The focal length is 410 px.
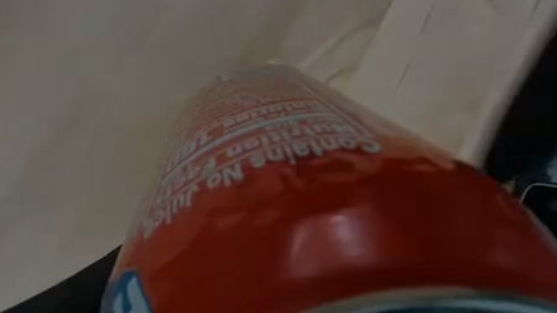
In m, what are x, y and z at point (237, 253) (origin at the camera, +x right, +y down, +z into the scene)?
(-0.005, 0.012, 0.051)

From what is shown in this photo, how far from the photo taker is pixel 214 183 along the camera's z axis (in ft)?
0.204

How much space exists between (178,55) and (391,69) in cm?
12.7

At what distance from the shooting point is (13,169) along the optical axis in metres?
0.178

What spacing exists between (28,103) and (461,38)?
0.255 m

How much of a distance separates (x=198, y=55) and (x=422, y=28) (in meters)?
0.142

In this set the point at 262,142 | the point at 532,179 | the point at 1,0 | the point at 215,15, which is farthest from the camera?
the point at 532,179

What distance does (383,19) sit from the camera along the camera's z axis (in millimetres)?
249

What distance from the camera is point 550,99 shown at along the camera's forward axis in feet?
0.312

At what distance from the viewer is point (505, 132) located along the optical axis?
0.101 metres

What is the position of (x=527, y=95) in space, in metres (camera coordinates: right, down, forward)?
(0.059, -0.014, 0.100)

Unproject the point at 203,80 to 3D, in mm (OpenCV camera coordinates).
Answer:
(-39, -39, 210)

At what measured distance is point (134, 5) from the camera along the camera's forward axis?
0.196 meters

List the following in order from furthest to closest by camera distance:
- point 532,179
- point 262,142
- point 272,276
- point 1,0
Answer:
point 532,179
point 1,0
point 262,142
point 272,276

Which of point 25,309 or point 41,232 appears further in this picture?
point 41,232

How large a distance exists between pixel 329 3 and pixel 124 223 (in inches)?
6.45

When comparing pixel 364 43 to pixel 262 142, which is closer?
pixel 262 142

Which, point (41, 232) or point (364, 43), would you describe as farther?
point (364, 43)

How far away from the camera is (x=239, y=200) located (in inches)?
2.21

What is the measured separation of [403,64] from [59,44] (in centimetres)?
19.1

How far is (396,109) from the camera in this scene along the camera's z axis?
25.5 cm

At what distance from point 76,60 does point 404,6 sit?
0.189 m

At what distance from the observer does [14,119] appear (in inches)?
6.99
